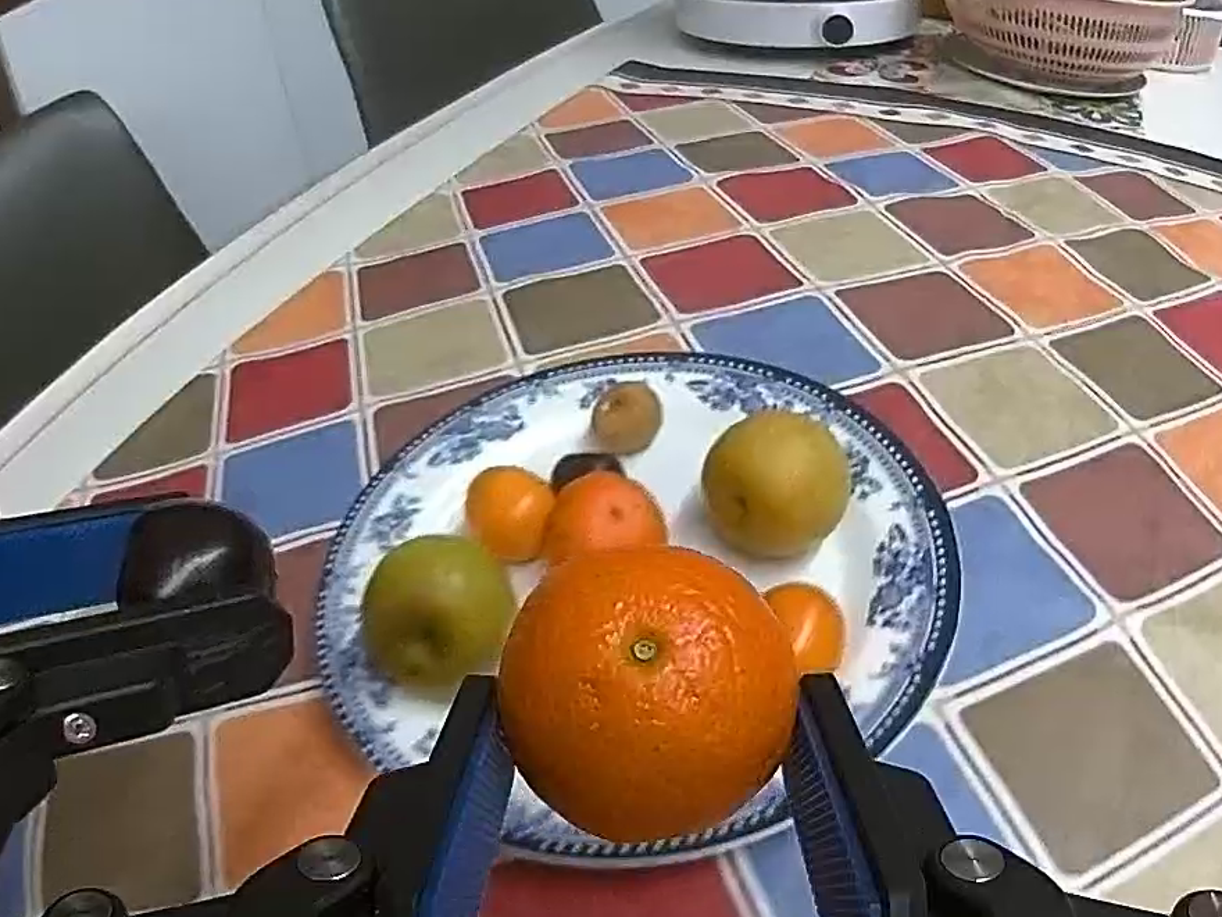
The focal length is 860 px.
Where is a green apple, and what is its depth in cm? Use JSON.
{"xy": [438, 606], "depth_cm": 23.7}
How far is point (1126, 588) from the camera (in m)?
0.266
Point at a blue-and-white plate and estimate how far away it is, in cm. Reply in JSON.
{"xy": [928, 568], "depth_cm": 26.7}
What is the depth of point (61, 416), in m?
0.414
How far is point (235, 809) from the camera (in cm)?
23.6
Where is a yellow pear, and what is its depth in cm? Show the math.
Position in the image: (775, 481)
Edges: (776, 406), (776, 562)
Size in the image = 562 - 406 = 156 px
Physical size ≈ 5.1 cm
Distance from the camera = focal length × physical size / size in the image = 860 × 5.1 / 156 = 28.1 cm
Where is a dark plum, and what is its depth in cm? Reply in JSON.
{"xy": [199, 557], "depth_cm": 12.4}
